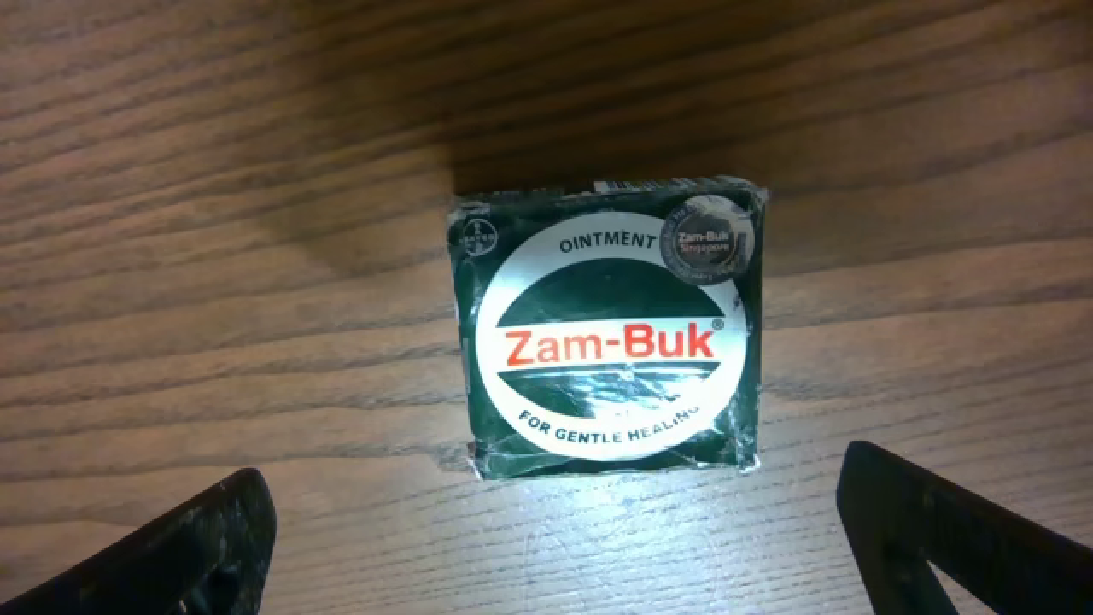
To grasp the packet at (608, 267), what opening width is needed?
2.4 inches

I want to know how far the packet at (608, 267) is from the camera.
4.4 inches

